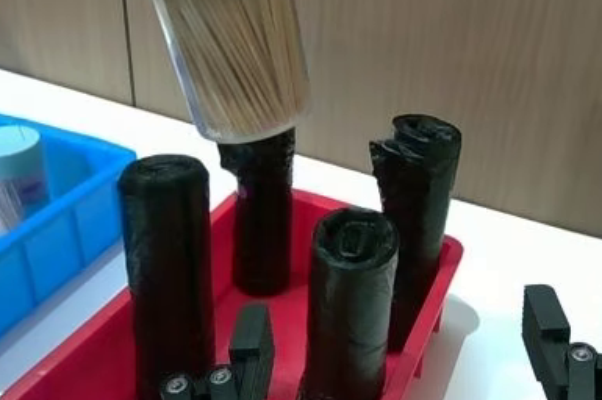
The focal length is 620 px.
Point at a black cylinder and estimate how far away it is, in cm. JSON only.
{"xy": [164, 186], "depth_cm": 30.4}
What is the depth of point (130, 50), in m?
0.702
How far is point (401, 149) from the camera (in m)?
0.378
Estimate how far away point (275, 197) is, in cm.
43.5
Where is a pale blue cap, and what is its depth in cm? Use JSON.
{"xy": [5, 152], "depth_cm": 46.1}
